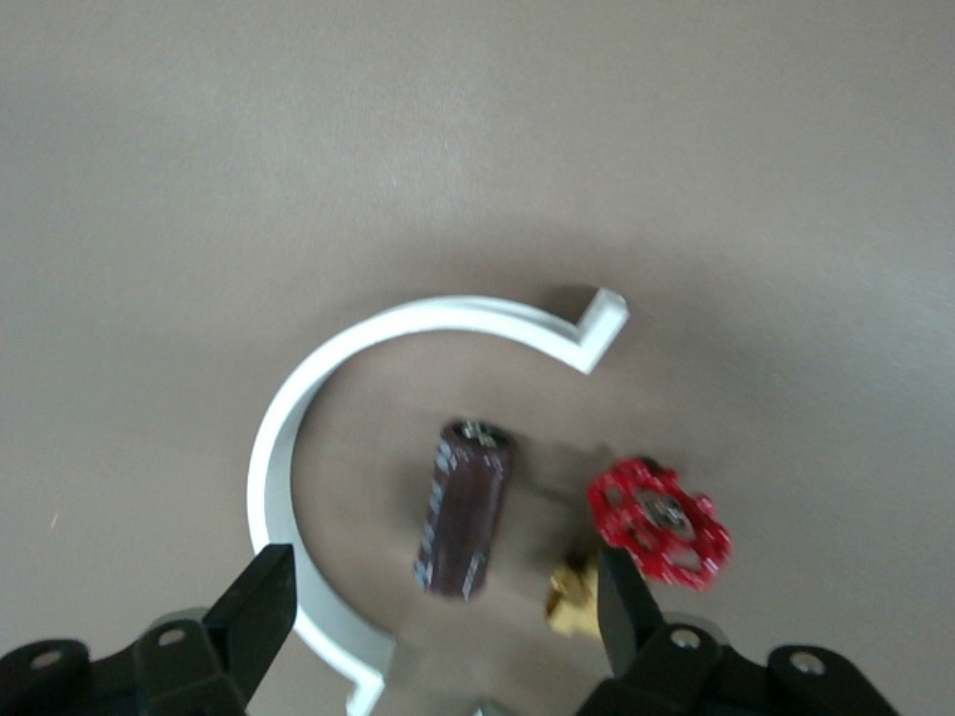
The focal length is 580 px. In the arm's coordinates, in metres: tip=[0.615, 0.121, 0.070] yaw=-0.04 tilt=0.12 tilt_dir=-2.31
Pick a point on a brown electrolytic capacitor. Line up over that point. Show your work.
Brown electrolytic capacitor: at (475, 451)
Spot straight below the gripper: (464, 510)
Offset right in the image ≈ 0.004 m
Offset up in the image ≈ 0.023 m
Image right, in the arm's axes = (cos(yaw), sin(yaw)) = (cos(-0.04), sin(-0.04)) = (0.999, -0.040)
Image up, in the arm's axes = (-sin(yaw), cos(yaw)) = (0.040, 0.999)
Move = offset right · image right + offset up · image up = 0.004 · (0.999, -0.040) + 0.023 · (0.040, 0.999) = (0.005, 0.023) m
New position = tip + move = (0.615, 0.121) + (0.005, 0.023) = (0.620, 0.144) m
Length of the move = √(0.005² + 0.023²) = 0.024 m
Lined up to begin with (within 0.02 m)? 0.024 ≥ 0.02, so no
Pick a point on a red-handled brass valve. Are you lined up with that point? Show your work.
Red-handled brass valve: at (645, 515)
Spot straight below the gripper: (464, 510)
Offset right in the image ≈ 0.062 m
Offset up in the image ≈ 0.006 m
Image right, in the arm's axes = (cos(yaw), sin(yaw)) = (cos(-0.04), sin(-0.04)) = (0.999, -0.040)
Image up, in the arm's axes = (-sin(yaw), cos(yaw)) = (0.040, 0.999)
Move = offset right · image right + offset up · image up = 0.062 · (0.999, -0.040) + 0.006 · (0.040, 0.999) = (0.062, 0.004) m
New position = tip + move = (0.615, 0.121) + (0.062, 0.004) = (0.677, 0.125) m
Length of the move = √(0.062² + 0.004²) = 0.062 m
Lined up (within 0.02 m)? 0.062 ≥ 0.02, so no
